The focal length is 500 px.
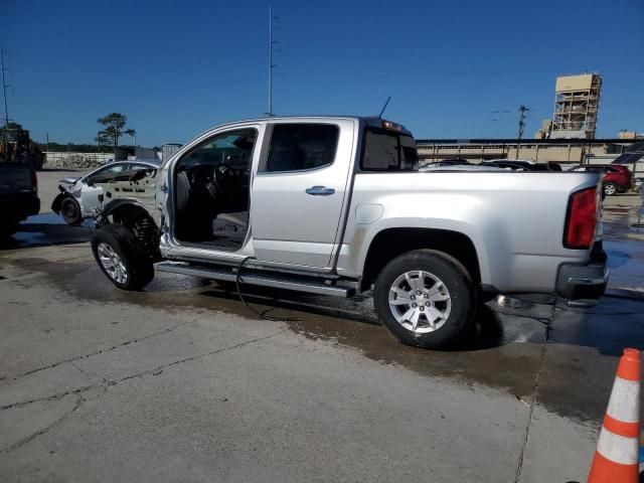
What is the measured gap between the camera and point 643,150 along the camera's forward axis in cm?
2453

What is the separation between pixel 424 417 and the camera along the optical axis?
3.15 meters

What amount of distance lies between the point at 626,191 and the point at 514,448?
27.6 metres

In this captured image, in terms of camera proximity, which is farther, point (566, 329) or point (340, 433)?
point (566, 329)

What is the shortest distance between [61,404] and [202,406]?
92 centimetres

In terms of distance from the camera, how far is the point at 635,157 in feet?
84.2

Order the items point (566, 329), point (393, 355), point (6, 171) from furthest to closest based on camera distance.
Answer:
point (6, 171)
point (566, 329)
point (393, 355)

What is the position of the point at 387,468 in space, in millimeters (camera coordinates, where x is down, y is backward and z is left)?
(1190, -2617, -346)

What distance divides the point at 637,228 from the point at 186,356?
505 inches

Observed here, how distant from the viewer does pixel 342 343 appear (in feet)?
14.6

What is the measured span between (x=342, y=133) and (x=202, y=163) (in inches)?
91.4

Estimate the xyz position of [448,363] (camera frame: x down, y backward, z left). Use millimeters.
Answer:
(982, -4008, -1015)

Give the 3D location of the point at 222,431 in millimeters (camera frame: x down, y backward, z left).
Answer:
(1124, -2957, 587)

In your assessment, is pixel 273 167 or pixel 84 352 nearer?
pixel 84 352

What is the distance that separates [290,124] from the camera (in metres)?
4.90

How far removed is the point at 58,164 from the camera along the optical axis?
6181cm

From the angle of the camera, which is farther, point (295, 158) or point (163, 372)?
point (295, 158)

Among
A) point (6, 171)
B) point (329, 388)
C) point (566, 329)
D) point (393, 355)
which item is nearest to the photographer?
point (329, 388)

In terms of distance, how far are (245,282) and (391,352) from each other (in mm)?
1655

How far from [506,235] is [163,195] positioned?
12.1 feet

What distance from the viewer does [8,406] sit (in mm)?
3236

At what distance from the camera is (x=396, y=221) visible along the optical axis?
4.16 meters

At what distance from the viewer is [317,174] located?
454cm
